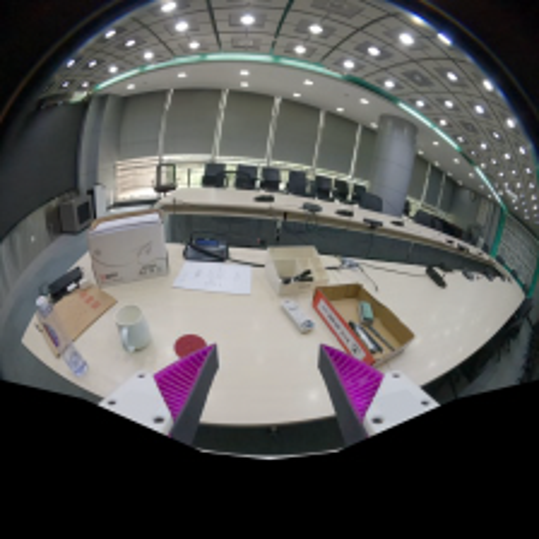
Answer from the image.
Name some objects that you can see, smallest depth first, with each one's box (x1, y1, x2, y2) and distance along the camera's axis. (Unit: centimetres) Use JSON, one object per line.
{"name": "white mug", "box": [116, 306, 152, 354], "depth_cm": 41.1}
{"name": "red round coaster", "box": [173, 334, 207, 359], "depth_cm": 50.7}
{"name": "white cardboard box", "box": [89, 209, 168, 286], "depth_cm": 61.0}
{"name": "white remote control", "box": [282, 298, 315, 332], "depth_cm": 67.7}
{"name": "teal small box", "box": [359, 301, 373, 322], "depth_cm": 70.4}
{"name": "beige open box", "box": [313, 284, 414, 366], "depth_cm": 80.2}
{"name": "white paper sheet", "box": [173, 260, 250, 294], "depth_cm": 82.5}
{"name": "beige open box", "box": [265, 245, 330, 296], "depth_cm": 83.2}
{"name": "black office chair", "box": [414, 209, 433, 229], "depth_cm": 339.3}
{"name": "black office chair", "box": [359, 192, 383, 212], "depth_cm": 339.5}
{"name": "black office chair", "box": [202, 164, 229, 188], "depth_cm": 424.4}
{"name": "black office chair", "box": [233, 164, 257, 190], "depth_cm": 461.3}
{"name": "black office chair", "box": [286, 171, 308, 197], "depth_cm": 501.4}
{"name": "black office chair", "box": [260, 166, 282, 192], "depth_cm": 502.2}
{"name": "black office chair", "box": [315, 176, 332, 200], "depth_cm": 533.6}
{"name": "black office chair", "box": [332, 180, 349, 202], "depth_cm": 565.3}
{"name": "black office chair", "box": [351, 183, 366, 205], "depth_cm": 578.4}

